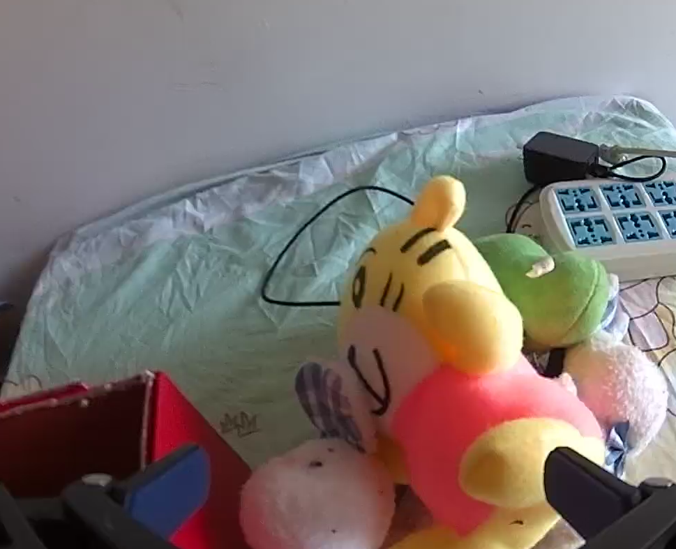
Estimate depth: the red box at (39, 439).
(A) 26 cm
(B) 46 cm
A
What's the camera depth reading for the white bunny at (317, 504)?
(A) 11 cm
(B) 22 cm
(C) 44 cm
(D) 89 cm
B
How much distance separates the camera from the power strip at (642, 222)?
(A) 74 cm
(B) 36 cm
B
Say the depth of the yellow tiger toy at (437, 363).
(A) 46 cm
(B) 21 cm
B
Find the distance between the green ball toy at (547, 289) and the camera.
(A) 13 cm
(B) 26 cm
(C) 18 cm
B
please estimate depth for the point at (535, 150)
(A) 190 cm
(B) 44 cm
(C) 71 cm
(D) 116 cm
B
